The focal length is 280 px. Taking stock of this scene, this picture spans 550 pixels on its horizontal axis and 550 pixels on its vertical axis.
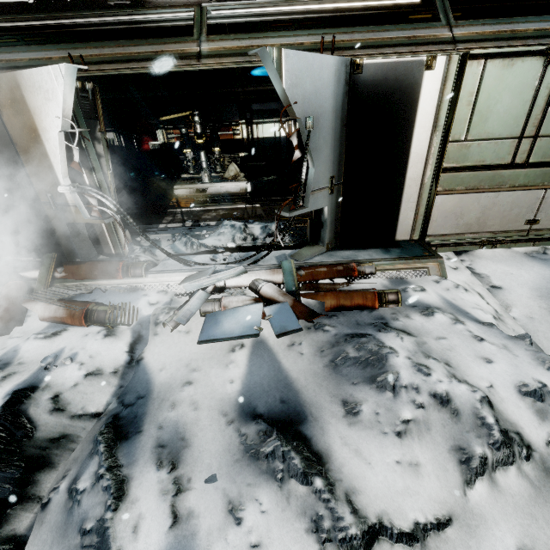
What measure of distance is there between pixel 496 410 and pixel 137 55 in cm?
588

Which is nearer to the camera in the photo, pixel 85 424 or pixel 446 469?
pixel 446 469

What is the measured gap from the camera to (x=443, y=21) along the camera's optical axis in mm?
3986

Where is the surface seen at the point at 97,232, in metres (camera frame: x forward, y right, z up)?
(4.82, -3.11, 0.75)

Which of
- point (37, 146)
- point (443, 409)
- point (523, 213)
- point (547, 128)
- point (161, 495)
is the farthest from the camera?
point (523, 213)

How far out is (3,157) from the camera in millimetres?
4289

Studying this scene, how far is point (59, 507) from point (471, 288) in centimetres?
533

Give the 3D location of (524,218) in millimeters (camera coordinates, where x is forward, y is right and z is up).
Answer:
(4742, 4305, 971)

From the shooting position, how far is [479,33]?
3.90 m

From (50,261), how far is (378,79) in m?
5.68

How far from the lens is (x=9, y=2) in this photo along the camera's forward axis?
17.6 ft

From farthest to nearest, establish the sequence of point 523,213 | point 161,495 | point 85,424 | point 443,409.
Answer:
point 523,213 > point 85,424 > point 443,409 > point 161,495

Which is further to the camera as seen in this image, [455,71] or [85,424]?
[455,71]

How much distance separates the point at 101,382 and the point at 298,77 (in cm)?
411

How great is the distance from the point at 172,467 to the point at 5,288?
4.06 metres

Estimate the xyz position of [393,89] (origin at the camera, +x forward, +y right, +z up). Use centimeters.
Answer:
(391, 168, 263)

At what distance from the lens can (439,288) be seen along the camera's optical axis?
4.00m

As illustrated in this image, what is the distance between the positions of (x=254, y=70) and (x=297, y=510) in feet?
38.6

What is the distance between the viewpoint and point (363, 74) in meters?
3.81

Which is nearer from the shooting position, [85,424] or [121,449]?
[121,449]

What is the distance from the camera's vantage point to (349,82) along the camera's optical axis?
12.3 feet

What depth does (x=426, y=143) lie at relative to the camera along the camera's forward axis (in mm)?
4254

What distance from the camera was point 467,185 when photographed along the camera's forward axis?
4.44m
